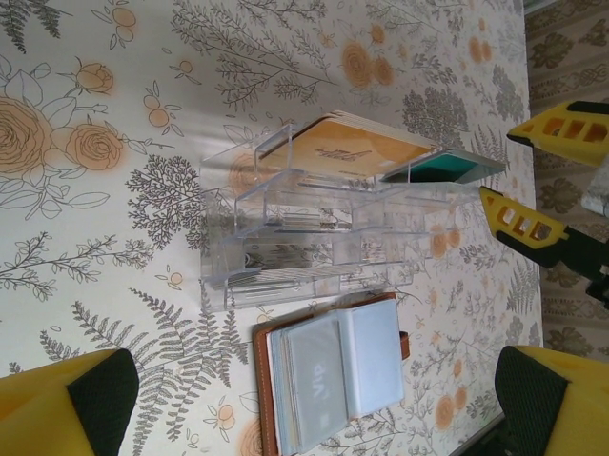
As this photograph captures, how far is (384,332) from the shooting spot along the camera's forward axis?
33.5 centimetres

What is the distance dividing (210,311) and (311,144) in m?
0.136

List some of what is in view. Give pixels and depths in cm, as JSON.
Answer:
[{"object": "teal card", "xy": [443, 170], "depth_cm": 26.0}]

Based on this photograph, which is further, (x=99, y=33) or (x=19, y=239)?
(x=99, y=33)

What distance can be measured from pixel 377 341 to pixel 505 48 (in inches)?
22.12

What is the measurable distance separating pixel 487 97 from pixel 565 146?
0.402 meters

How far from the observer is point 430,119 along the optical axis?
0.445 m

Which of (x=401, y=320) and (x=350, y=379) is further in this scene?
(x=401, y=320)

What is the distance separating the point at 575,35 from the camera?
680 mm

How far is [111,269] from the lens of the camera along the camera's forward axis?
212 mm

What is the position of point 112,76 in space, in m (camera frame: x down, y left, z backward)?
(-0.089, 0.113, -0.217)

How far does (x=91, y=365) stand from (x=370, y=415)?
32.5 cm

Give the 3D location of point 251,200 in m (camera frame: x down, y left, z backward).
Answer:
(-0.020, 0.039, -0.275)

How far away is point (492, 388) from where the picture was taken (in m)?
0.517

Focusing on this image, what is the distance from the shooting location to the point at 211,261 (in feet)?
0.825

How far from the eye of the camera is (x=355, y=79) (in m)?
0.359

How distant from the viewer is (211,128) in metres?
0.257

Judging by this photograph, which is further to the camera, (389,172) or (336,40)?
(336,40)
